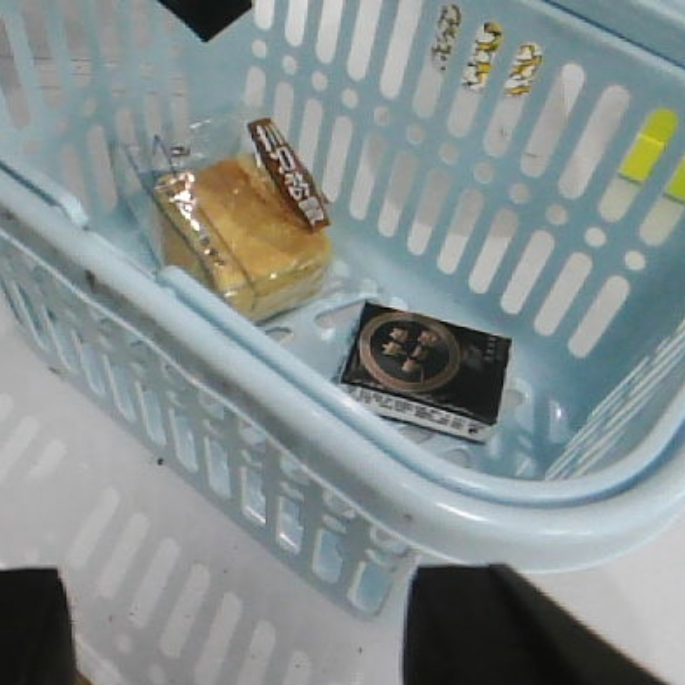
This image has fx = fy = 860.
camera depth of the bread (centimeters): 42
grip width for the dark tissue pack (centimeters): 7
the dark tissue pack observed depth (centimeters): 40
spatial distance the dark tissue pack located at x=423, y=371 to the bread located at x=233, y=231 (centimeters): 11
